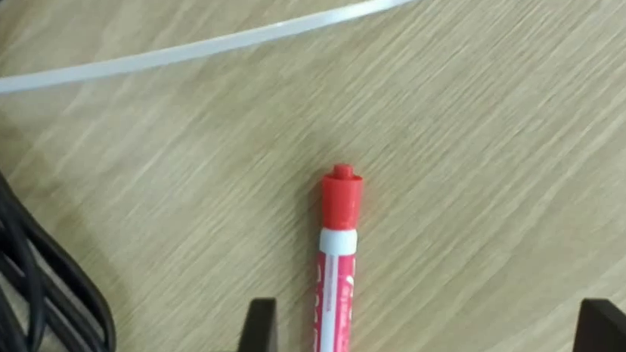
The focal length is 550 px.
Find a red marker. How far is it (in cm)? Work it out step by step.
Pixel: (341, 183)
Endpoints: (316, 285), (353, 287)
Apparent size = √((353 - 316)² + (287 - 285)²) = 37 px
Actual size ≈ 1.6 cm
Distance = focal length · actual size / apparent size = 550 · 1.6 / 37 = 23.8 cm
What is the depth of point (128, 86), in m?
0.23
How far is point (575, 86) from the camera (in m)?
0.25
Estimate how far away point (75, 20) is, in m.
0.22
